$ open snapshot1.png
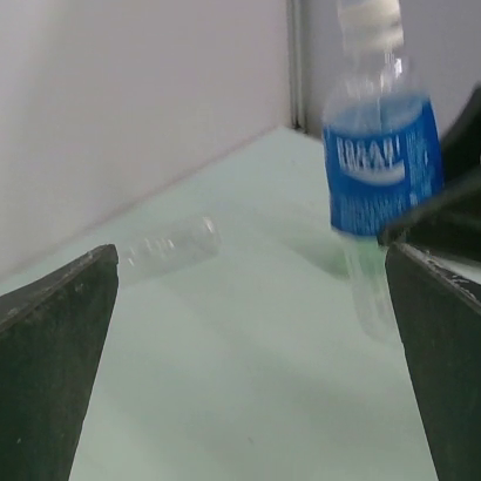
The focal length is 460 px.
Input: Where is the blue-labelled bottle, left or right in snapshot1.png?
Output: Right.
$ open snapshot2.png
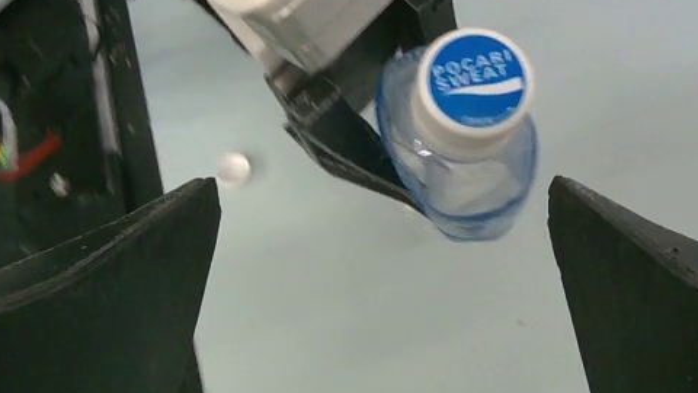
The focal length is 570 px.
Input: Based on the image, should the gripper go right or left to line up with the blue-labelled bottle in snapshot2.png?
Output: Right.
